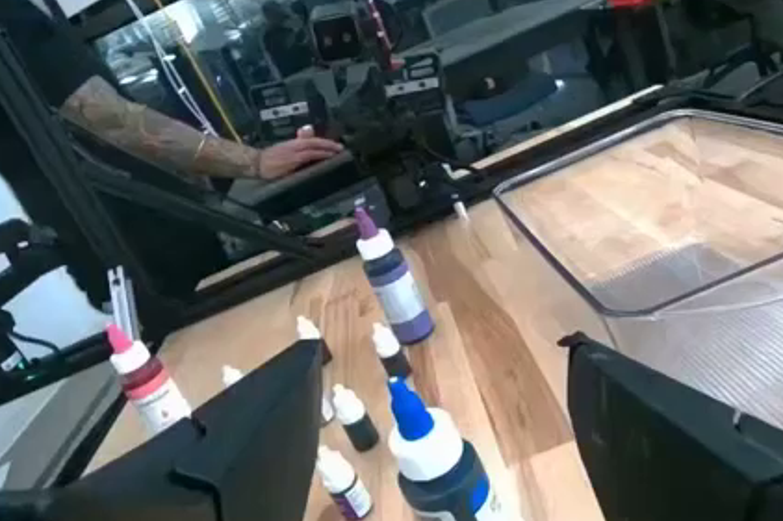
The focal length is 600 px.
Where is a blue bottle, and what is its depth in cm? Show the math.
Pixel: (448, 492)
Endpoints: (412, 506), (483, 473)
Size in the image = √((483 − 412)² + (506 − 473)²) = 78 px
Real size ≈ 3.1 cm
Distance = focal length × real size / size in the image = 600 × 3.1 / 78 = 23.8 cm
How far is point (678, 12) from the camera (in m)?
1.920
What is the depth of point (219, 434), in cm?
7.0
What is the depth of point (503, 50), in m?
1.229
